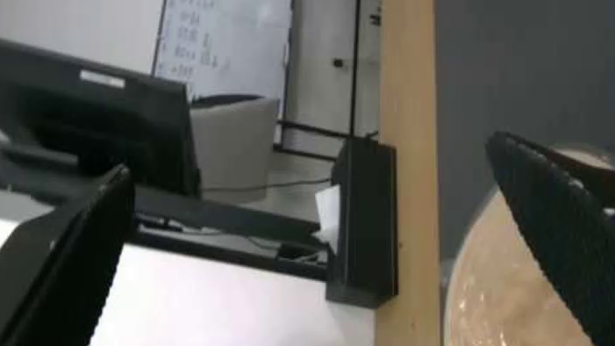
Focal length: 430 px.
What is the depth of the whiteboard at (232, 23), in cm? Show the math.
True span ≈ 87.7 cm
Opposite edges: (162, 13), (289, 32)
Span in pixels = √((289 − 162)² + (32 − 13)²) = 128 px
Distance from the camera = focal length × true span / span in pixels = 430 × 87.7 / 128 = 294.6 cm
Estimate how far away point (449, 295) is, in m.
0.38
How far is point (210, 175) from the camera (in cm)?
193.4
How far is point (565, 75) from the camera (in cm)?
37.3
